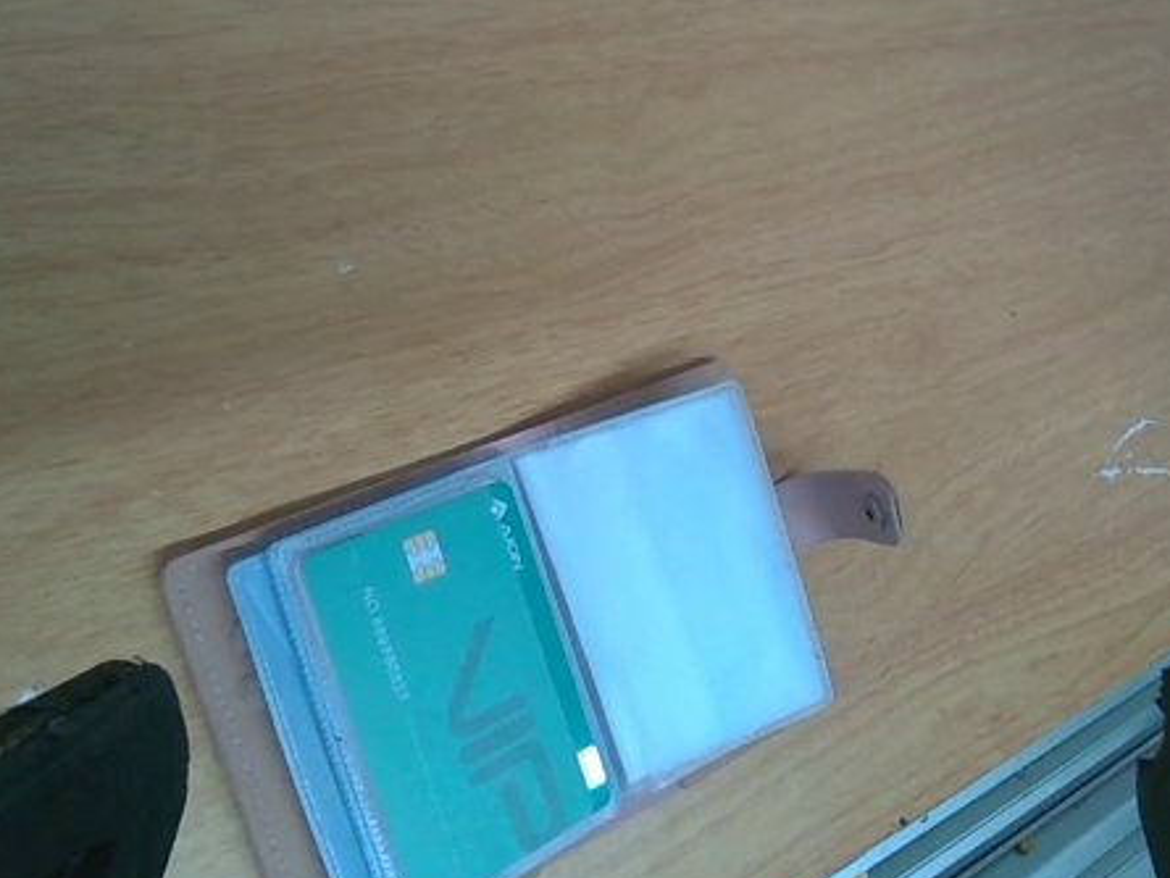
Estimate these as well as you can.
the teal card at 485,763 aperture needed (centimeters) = 5
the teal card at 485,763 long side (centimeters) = 9
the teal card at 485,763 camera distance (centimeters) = 24
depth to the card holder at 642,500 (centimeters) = 27
